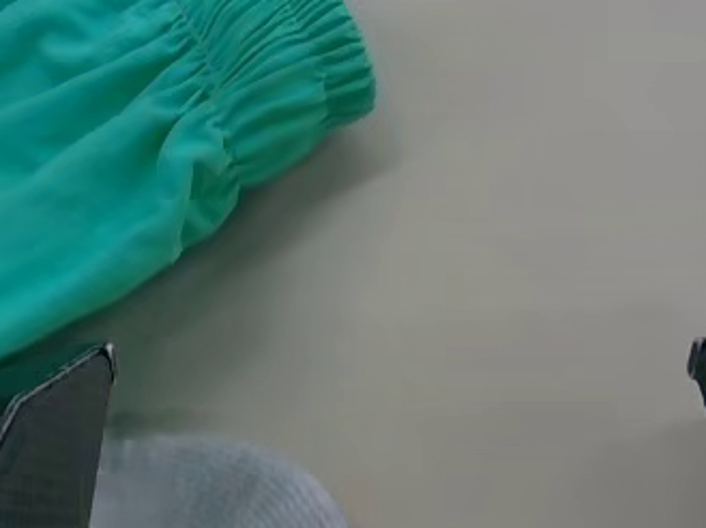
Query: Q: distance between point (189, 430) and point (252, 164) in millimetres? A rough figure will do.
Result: 43
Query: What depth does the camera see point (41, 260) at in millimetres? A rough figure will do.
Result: 119
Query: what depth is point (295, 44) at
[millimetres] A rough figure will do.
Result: 136
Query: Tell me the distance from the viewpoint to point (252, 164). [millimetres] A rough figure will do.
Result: 130
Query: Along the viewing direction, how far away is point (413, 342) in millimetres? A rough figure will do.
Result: 123
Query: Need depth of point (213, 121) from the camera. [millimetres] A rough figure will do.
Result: 127
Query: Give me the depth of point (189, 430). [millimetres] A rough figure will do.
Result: 131
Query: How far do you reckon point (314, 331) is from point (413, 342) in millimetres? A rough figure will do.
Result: 16
